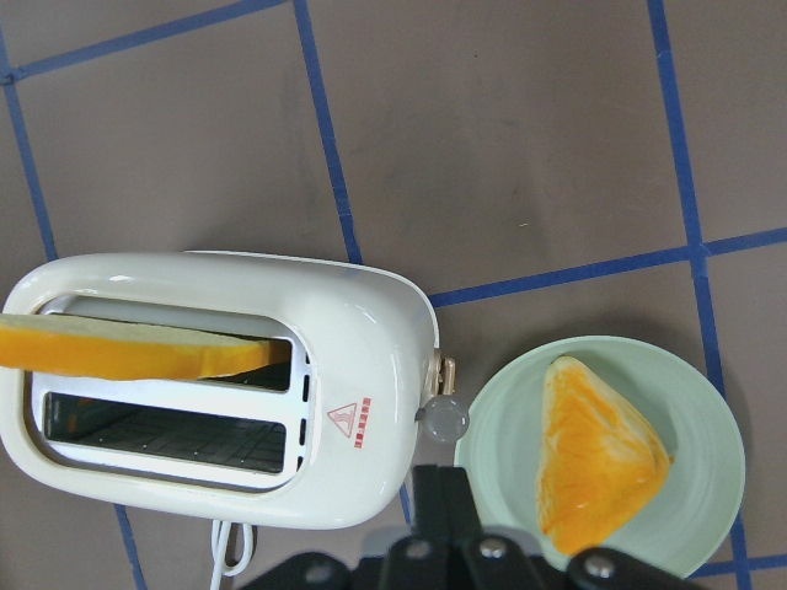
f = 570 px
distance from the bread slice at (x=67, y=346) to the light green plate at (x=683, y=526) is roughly 415 millimetres
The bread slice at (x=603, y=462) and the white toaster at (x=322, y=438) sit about 202 millimetres from each other.
